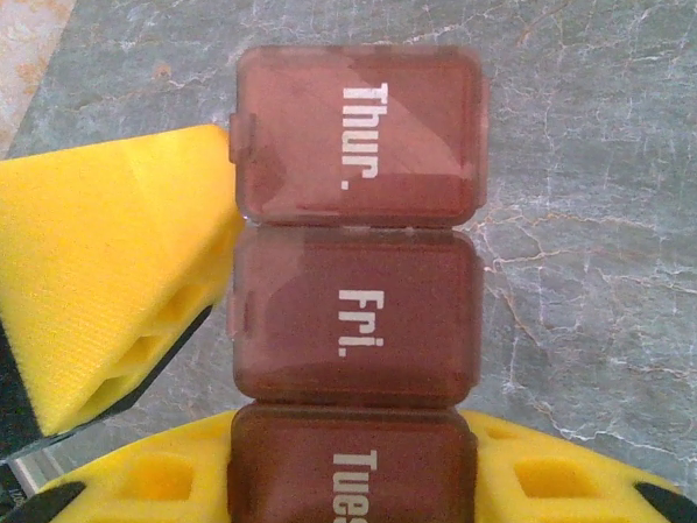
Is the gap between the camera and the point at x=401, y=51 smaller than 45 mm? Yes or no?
no

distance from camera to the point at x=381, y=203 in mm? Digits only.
71

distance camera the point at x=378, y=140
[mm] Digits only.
70

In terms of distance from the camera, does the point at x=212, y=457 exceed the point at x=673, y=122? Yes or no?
no

